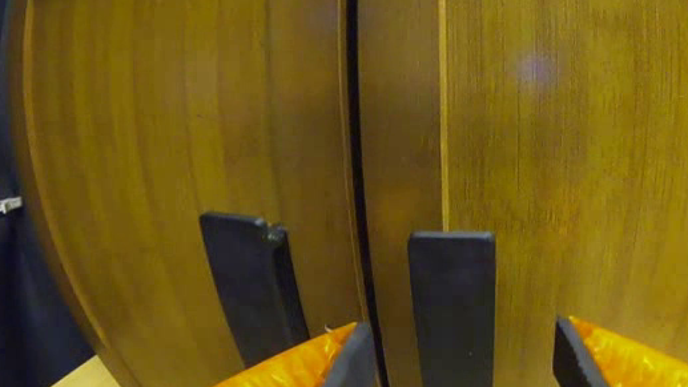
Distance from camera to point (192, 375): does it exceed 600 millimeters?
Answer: No.
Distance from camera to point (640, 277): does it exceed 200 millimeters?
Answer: No.
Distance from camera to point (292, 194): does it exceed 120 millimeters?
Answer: Yes.
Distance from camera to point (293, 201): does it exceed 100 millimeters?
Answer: Yes.
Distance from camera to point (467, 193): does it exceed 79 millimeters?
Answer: Yes.
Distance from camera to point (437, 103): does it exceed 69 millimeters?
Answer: Yes.
